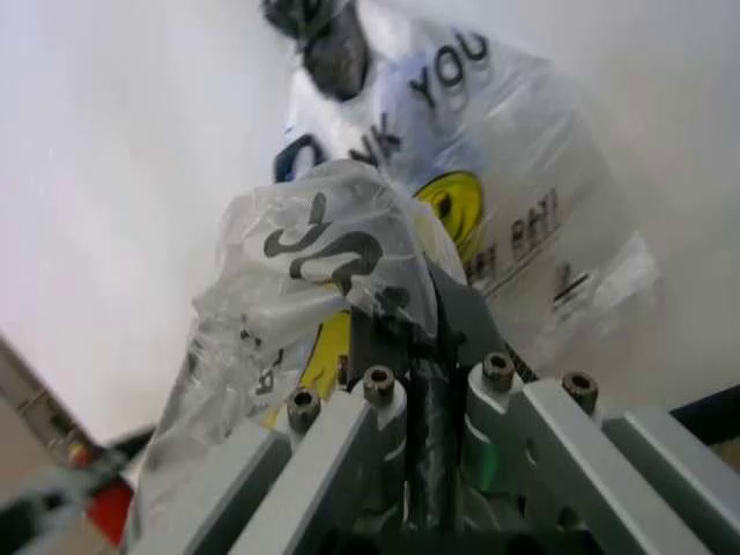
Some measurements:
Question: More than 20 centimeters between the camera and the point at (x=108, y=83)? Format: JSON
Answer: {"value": true}

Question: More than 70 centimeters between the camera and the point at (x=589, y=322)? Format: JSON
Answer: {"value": false}

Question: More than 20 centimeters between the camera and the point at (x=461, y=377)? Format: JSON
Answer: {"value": false}

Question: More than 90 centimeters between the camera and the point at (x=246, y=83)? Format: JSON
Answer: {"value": false}

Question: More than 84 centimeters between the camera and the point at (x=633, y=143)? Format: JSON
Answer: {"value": false}

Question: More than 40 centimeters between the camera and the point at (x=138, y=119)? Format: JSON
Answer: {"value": true}

